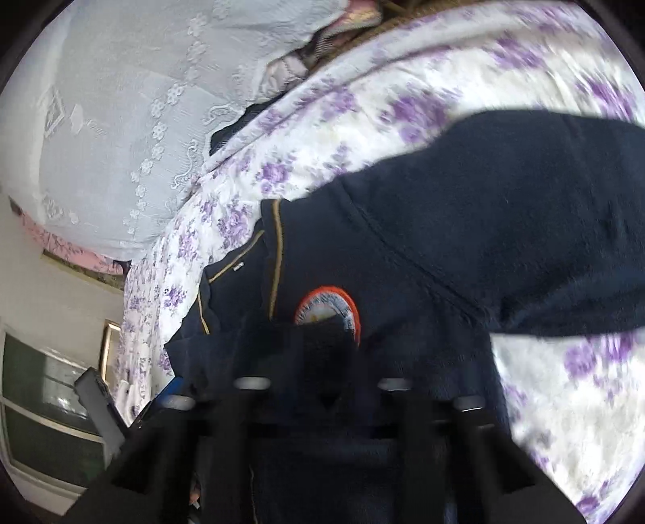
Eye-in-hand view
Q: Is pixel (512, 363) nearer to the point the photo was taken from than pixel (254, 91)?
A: Yes.
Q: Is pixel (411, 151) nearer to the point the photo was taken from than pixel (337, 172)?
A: Yes.
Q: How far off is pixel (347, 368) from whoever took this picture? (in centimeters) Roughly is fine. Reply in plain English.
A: I'd estimate 12 centimetres.
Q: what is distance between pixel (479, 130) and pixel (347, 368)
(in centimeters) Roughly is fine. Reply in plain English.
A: Somewhere around 15 centimetres.
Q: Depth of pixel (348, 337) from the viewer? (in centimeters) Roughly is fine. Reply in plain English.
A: It's 13 centimetres away.
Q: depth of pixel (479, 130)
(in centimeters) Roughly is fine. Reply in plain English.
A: I'd say 10 centimetres.
